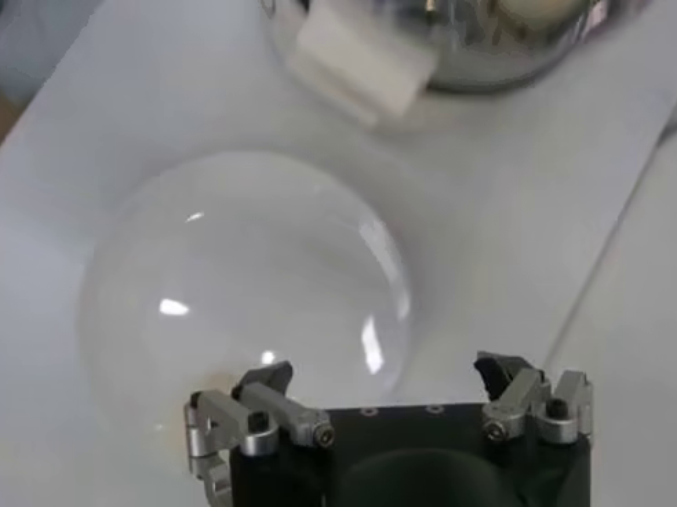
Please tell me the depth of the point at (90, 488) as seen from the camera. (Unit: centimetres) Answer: 44.5 centimetres
